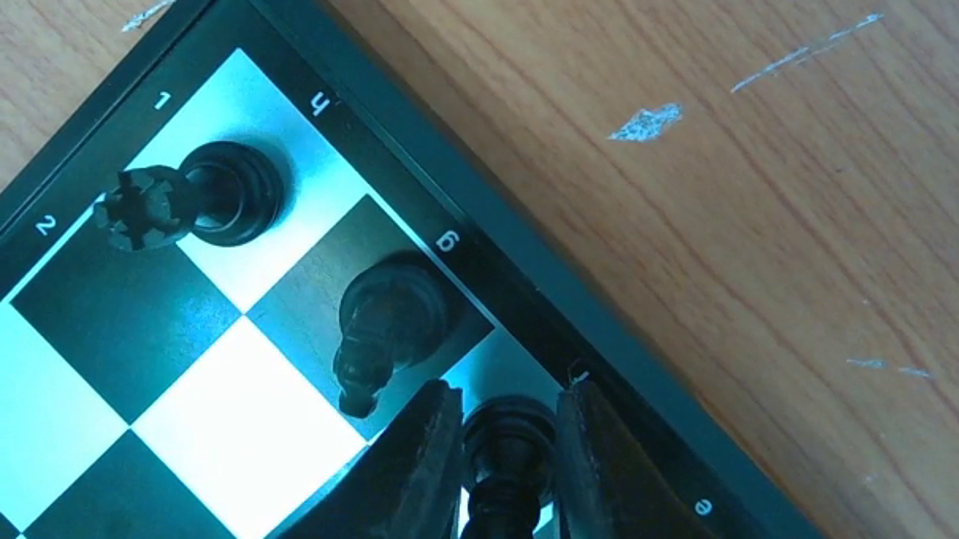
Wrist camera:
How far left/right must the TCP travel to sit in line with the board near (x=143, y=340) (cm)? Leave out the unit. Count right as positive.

-6.6

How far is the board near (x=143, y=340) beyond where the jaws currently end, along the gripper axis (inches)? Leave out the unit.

0.6

